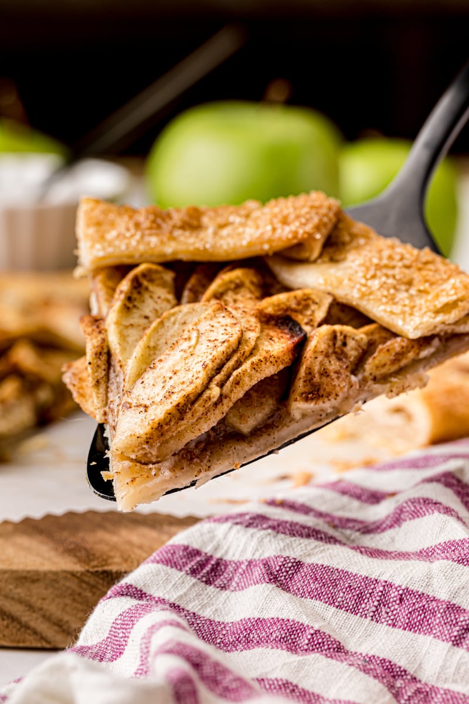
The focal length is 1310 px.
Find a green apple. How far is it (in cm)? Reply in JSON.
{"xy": [243, 155], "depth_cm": 53.7}
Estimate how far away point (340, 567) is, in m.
0.34
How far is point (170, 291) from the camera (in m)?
0.36
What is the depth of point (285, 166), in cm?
53.8
